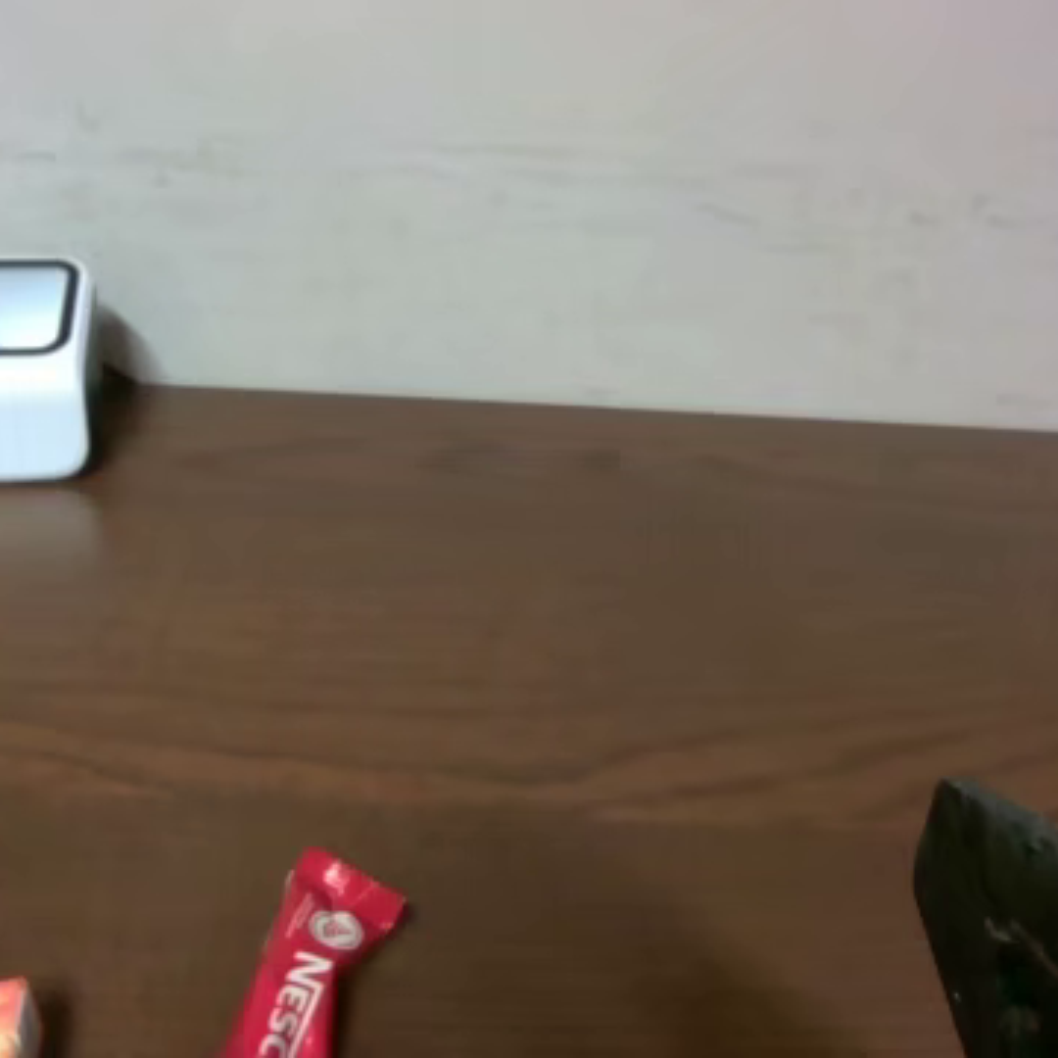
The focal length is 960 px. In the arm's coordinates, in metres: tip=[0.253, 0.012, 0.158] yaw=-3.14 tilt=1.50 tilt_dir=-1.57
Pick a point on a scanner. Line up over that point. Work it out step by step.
Scanner: pixel (10, 371)
Where the gripper would land: below the image
Gap right in the image ≈ -0.205 m
Gap up in the image ≈ 0.383 m
Image right, in the arm's axes = (cos(yaw), sin(yaw)) = (cos(-3.14), sin(-3.14)) = (-1.000, -0.002)
Image up, in the arm's axes = (-sin(yaw), cos(yaw)) = (0.002, -1.000)
Move = gap right * image right + gap up * image up = -0.205 * (-1.000, -0.002) + 0.383 * (0.002, -1.000) = (0.206, -0.383) m
New position = tip + move = (0.253, 0.012) + (0.206, -0.383) = (0.459, -0.371) m
Length of the move = sqrt(0.206^2 + (-0.383)^2) = 0.435 m
Lined up already (within 0.02 m)? 0.435 >= 0.02, so no
